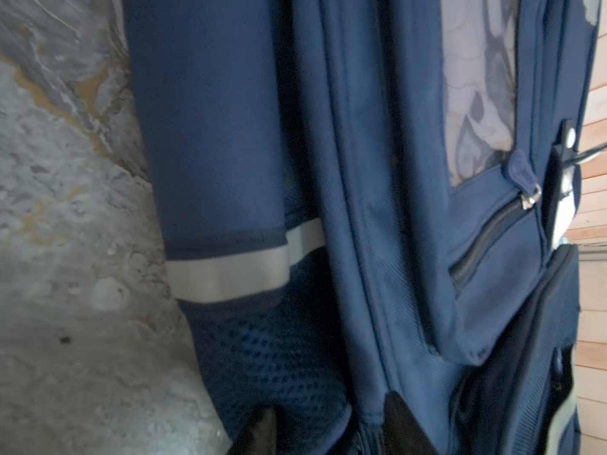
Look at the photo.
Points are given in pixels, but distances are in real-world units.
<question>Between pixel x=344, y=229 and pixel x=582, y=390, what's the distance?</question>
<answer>Just about 887 mm.</answer>
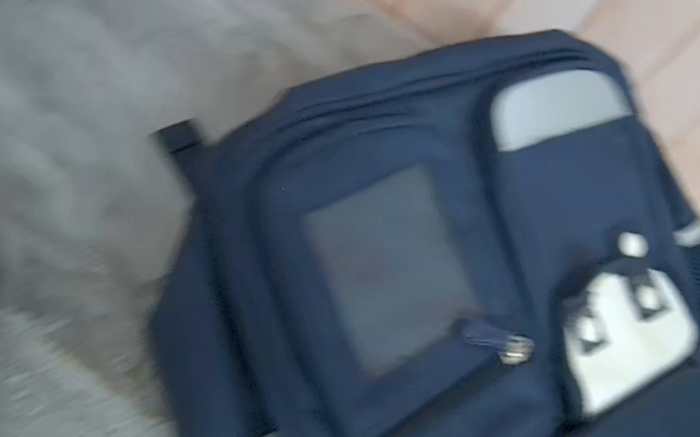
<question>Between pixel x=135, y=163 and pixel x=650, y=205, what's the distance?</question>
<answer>Just about 323 mm.</answer>
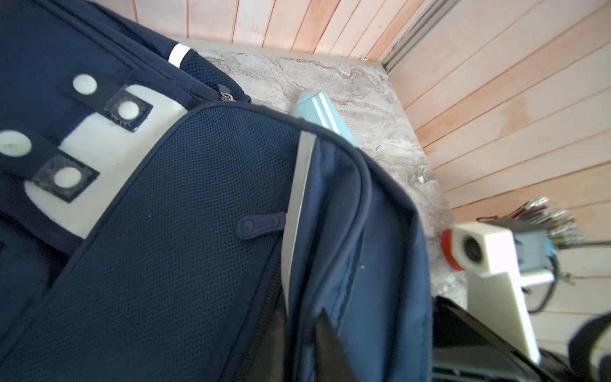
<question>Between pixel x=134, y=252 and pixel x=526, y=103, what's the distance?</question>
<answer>Just about 718 mm.</answer>
